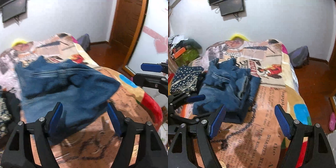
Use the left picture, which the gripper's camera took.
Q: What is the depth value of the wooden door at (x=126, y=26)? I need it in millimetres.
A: approximately 1215 mm
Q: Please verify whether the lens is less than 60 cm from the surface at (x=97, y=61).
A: no
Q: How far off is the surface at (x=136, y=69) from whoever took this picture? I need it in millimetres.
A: approximately 1030 mm
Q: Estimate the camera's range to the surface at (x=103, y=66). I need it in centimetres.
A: approximately 123.0 cm
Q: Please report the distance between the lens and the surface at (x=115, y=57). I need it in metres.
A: approximately 1.443 m
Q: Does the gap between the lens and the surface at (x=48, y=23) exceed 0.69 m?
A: yes
